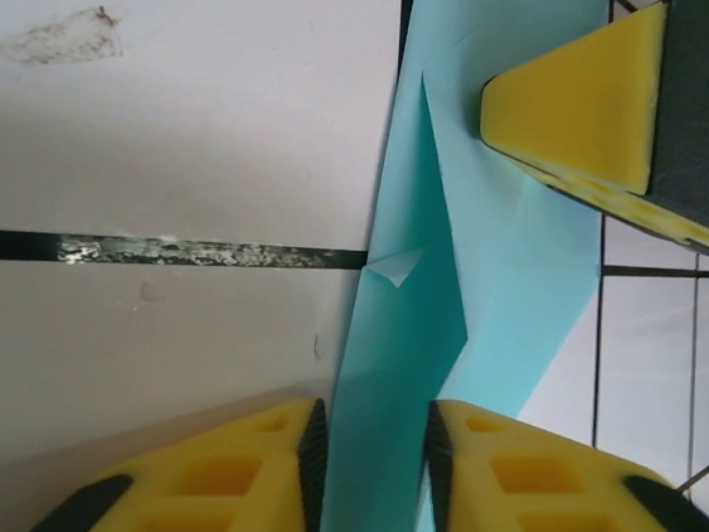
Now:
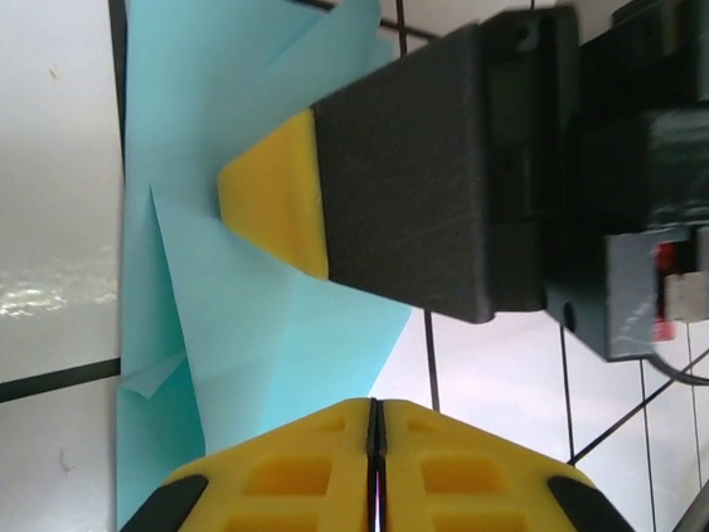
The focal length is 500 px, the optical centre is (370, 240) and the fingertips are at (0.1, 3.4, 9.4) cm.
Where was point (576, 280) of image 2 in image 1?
out of view
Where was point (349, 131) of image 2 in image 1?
[707, 31]
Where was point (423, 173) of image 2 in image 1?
out of view
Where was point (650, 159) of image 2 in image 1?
out of view
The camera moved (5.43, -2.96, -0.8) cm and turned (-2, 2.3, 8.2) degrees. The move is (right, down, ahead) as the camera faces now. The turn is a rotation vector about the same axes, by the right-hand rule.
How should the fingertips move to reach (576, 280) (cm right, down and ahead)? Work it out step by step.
Same point in image 1: out of view, so can't triangulate
Depth by eye ≈ 9.6 cm
Right of the camera = (x − centre x) × depth / focal length = (576 − 370) × 9.6 / 500 = 4.0 cm
Down from the camera = (y − centre y) × depth / focal length = (280 − 240) × 9.6 / 500 = 0.8 cm
From the fingertips = (right, down, depth) − fingertips = (4.0, 0.8, 9.6) − (0.1, 3.4, 9.4) = (3.9, -2.6, 0.2) cm
Would closing now pinch that exact spot? no
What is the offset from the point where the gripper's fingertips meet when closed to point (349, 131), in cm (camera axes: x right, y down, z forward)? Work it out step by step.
Same point in image 1: (707, 31)
Lens distortion: small
Corrected for the turn = (707, 31) rotated by (2, -2.3, -8.2) degrees = (650, -29)
Parallax in x = 650 − 349 = 301 px
Pixels from centre = 650 − 370 = 280 px
Depth = (focal length × move right − pixels from centre × move ahead) / parallax = (500 × 5.43 − 280 × (-0.8)) / 301 = (2715 − (-224)) / 301 = 2939 / 301 = 9.8 cm
Right of the camera = (x − centre x) × depth / focal length = (349 − 370) × 9.8 / 500 = -0.4 cm
Down from the camera = (y − centre y) × depth / focal length = (131 − 240) × 9.8 / 500 = -2.1 cm
From the fingertips = (right, down, depth) − fingertips = (-0.4, -2.1, 9.8) − (0.1, 3.4, 9.4) = (-0.5, -5.5, 0.4) cm
Would closing now pinch that exact spot? no
